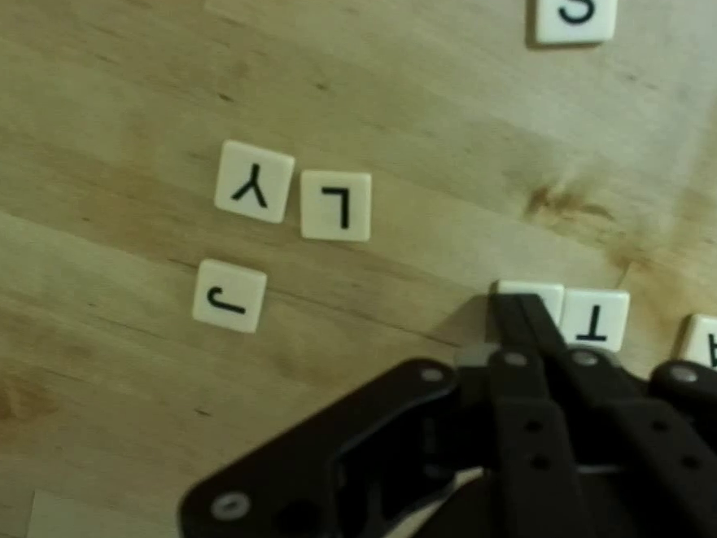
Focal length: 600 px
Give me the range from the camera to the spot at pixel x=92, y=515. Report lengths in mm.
Maybe 211 mm.
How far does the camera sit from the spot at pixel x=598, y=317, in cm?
16.9 cm from the camera.
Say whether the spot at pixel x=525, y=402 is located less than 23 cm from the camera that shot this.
Yes.
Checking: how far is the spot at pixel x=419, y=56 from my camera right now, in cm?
Somewhere near 15.1 cm.
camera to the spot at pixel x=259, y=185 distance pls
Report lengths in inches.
Somewhere near 6.4 in.
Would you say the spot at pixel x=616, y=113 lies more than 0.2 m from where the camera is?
No.
